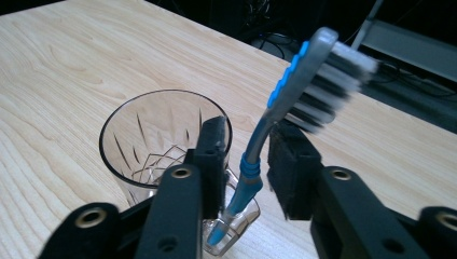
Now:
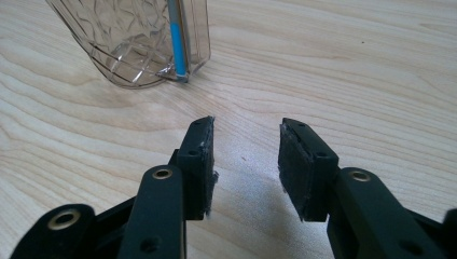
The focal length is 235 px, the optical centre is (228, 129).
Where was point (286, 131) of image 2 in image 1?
on the gripper
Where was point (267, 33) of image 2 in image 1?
hidden
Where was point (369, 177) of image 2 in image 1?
on the gripper
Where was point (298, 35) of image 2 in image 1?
hidden
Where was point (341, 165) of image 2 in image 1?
on the gripper
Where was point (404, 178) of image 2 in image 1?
out of view
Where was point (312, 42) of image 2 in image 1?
hidden
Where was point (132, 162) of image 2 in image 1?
out of view
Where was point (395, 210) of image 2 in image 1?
on the gripper
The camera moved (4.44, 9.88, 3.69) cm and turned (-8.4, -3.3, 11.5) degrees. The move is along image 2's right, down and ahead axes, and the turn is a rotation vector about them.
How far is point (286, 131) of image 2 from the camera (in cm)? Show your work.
Same point in image 1: it moves with the camera, so can't triangulate
Depth by eye ≈ 9.5 cm
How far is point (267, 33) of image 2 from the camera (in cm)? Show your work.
Same point in image 1: hidden, so can't triangulate
Depth by eye ≈ 19.3 cm
